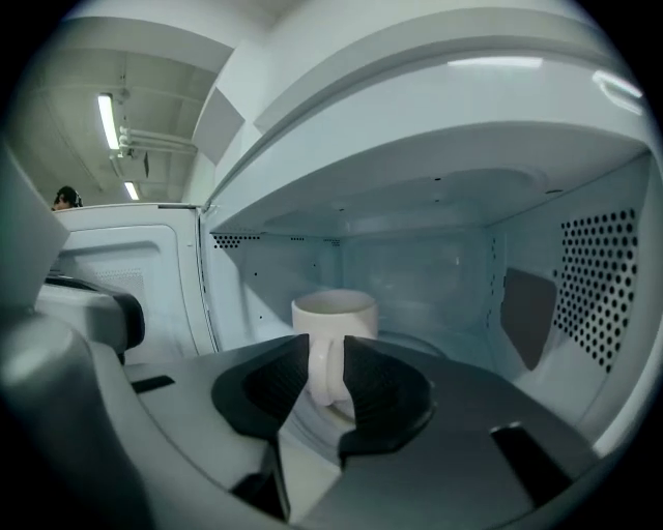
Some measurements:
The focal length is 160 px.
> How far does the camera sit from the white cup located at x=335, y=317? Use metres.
Approximately 0.111 meters
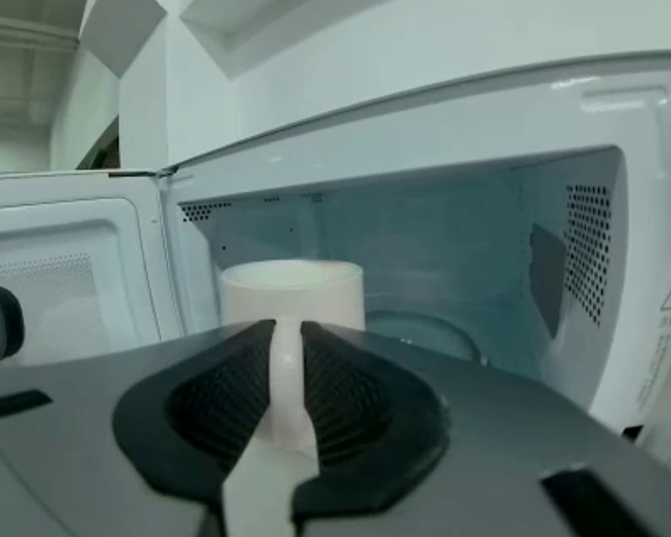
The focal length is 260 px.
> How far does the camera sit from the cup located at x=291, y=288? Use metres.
Approximately 0.120 meters
